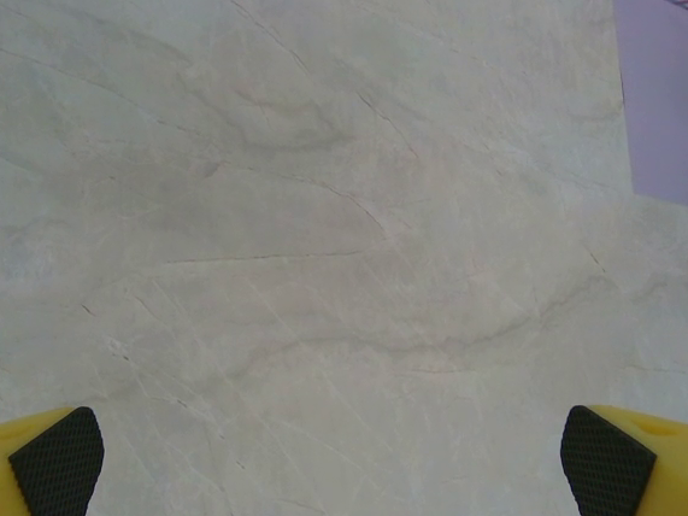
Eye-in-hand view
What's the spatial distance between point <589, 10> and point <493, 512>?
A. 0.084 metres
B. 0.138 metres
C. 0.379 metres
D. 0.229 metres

C. 0.379 metres

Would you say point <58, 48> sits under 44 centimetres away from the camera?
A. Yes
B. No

A. Yes

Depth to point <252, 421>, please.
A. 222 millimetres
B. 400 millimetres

A. 222 millimetres

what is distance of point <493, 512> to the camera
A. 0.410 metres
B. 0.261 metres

B. 0.261 metres

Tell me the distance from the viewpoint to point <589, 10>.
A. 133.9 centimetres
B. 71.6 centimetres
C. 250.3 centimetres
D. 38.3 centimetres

D. 38.3 centimetres

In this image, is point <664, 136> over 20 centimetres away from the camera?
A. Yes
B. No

A. Yes

